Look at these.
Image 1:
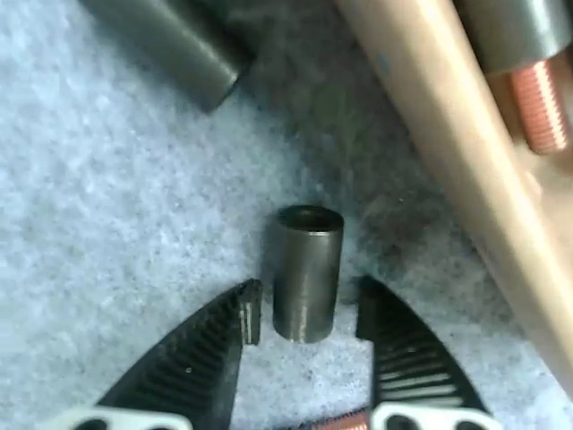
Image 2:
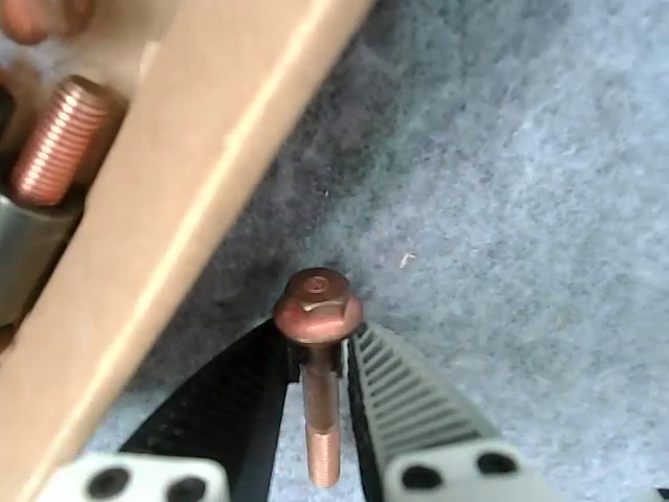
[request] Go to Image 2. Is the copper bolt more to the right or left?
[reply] left
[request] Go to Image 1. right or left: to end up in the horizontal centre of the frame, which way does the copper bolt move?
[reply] left
